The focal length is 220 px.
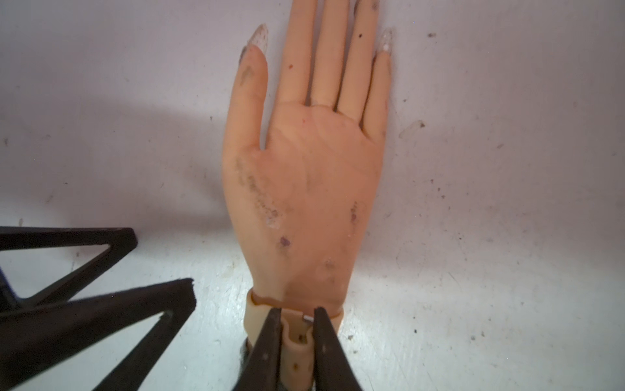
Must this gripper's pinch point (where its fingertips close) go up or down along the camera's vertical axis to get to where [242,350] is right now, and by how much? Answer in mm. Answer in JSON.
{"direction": "down", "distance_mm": 51}

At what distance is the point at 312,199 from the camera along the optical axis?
0.112m

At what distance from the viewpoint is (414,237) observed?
5.49 inches

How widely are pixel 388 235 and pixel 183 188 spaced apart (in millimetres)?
143

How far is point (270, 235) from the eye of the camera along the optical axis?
10.7cm

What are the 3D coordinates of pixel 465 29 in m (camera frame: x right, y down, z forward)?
(0.100, -0.095, 0.135)

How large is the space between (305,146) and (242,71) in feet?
0.155

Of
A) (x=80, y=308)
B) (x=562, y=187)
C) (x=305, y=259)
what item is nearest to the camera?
(x=80, y=308)

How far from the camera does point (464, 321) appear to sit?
0.452 feet

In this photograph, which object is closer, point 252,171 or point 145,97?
point 252,171

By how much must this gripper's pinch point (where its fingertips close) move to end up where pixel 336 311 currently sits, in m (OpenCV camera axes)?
(0.017, 0.007, 0.021)

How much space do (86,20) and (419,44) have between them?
0.764 ft

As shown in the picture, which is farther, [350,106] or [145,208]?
[145,208]

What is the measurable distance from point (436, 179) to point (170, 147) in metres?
0.179

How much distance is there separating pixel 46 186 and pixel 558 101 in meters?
0.352

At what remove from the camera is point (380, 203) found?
0.461 feet

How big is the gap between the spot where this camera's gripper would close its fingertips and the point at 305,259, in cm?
2.5

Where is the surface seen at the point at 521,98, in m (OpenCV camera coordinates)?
(0.132, -0.054, 0.132)

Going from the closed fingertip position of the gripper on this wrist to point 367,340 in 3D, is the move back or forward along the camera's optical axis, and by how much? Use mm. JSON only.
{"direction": "forward", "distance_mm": 50}

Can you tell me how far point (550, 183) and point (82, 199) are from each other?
315 millimetres

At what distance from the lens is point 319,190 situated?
11.3 centimetres

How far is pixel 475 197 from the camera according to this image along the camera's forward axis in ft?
0.444

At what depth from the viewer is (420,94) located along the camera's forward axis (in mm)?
137

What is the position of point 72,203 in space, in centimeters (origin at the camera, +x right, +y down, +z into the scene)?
(-17.3, 0.5, 16.3)

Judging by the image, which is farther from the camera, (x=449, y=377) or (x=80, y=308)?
(x=449, y=377)

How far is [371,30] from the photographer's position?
0.425ft

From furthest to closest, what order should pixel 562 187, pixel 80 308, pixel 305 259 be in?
pixel 562 187 → pixel 305 259 → pixel 80 308
